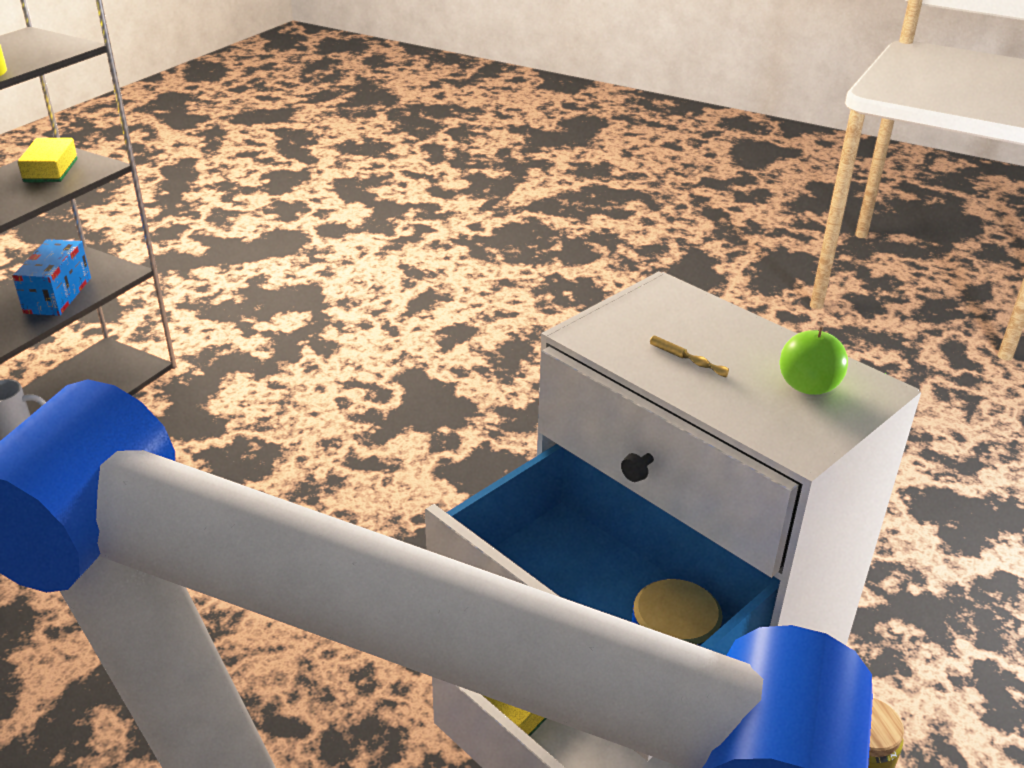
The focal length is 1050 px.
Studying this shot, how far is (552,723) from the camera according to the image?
1.213m

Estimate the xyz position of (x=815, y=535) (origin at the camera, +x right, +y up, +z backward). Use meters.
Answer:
(0.272, -0.136, -0.940)

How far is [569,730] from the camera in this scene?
47.46 inches

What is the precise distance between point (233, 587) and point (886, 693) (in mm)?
1023

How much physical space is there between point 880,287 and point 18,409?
1.743 m

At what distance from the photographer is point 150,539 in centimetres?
70.6

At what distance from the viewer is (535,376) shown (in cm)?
200.4

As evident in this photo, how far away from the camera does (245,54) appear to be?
3523 millimetres

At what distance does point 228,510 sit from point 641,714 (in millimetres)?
306

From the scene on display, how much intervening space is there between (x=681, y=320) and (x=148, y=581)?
1.894 feet

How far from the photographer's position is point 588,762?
1171mm

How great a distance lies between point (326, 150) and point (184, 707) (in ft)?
7.391

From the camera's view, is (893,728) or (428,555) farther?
(893,728)

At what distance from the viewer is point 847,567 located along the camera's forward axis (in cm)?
105.5

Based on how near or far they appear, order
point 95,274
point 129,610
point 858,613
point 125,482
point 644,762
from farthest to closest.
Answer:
point 95,274, point 858,613, point 644,762, point 129,610, point 125,482

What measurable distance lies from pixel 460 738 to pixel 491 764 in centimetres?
5.1

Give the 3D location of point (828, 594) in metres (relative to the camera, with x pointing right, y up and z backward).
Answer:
(0.316, -0.210, -1.048)

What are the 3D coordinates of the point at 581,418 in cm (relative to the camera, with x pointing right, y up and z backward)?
(6.9, -3.4, -104.3)

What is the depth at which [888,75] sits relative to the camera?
2063mm

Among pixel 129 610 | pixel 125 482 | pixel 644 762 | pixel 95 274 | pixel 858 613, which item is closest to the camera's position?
pixel 125 482

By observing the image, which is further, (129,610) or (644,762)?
(644,762)

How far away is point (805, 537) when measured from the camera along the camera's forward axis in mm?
922
